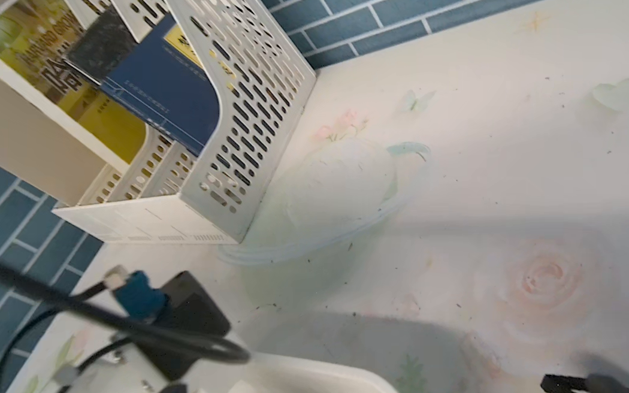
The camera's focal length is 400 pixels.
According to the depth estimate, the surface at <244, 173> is 496 mm from the camera.
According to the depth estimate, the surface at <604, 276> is 233 mm from the camera.
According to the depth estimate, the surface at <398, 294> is 322 mm from the camera.
